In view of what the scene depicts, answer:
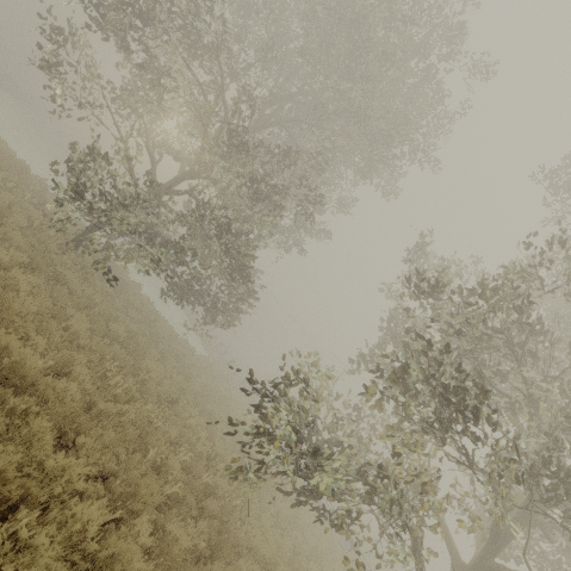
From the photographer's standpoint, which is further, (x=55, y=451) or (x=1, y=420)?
(x=55, y=451)

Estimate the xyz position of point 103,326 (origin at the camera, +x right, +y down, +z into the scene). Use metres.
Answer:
(-5.11, 1.19, 11.14)

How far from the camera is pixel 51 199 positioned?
18.4 metres

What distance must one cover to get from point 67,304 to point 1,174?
6.11 metres

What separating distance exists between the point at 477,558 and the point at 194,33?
55.1ft

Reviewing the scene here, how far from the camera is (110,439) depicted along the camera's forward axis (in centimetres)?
639

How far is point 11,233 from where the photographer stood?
9.20 meters

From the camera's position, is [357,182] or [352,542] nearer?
[357,182]

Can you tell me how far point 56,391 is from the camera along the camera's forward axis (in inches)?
258

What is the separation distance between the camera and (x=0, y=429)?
484 cm

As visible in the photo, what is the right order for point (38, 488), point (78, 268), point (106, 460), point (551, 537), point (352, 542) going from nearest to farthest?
point (38, 488)
point (106, 460)
point (551, 537)
point (78, 268)
point (352, 542)

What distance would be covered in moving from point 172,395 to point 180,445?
207cm

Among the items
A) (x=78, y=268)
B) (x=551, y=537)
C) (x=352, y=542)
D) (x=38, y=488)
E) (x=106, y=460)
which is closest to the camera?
(x=38, y=488)

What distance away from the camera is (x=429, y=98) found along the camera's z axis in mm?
14685

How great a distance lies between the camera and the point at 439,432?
5.76 metres

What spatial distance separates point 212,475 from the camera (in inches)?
382

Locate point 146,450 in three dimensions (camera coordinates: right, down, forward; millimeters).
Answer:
(-2940, 3526, 8138)

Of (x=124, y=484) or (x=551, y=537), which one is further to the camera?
(x=551, y=537)

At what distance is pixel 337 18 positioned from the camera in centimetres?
1368

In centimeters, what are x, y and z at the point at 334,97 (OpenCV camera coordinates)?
(176, -651, 1367)

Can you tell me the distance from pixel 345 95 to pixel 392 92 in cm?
192

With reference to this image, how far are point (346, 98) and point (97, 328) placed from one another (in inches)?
442

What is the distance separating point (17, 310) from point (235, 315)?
35.4 ft
